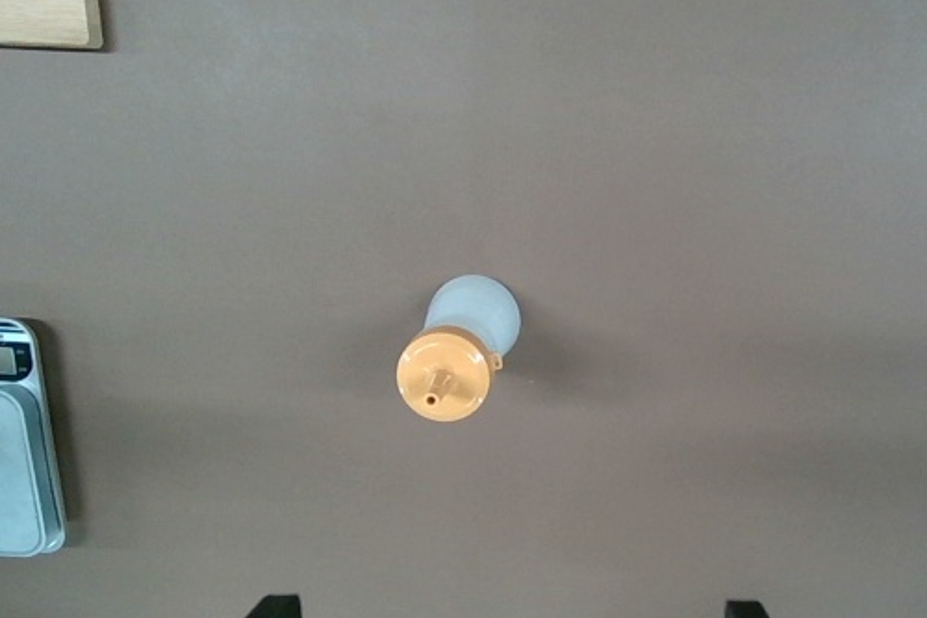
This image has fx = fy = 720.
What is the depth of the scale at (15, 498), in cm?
60.0
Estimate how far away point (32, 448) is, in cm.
56.6
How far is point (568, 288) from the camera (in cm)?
55.0
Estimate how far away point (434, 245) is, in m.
0.545
